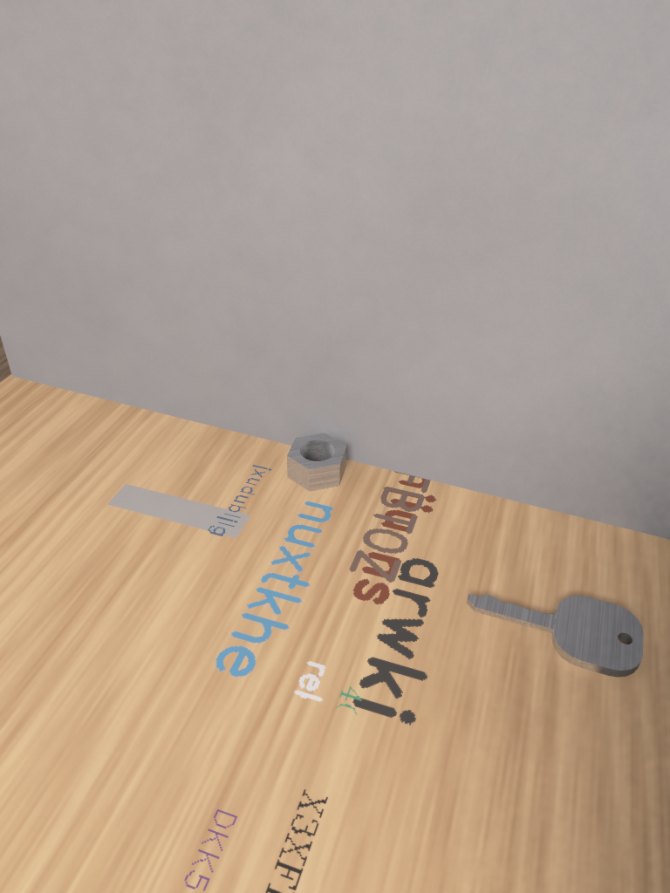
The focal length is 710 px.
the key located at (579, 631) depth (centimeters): 20
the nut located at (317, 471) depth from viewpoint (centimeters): 25
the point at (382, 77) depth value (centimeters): 19
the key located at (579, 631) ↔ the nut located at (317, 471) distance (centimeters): 10
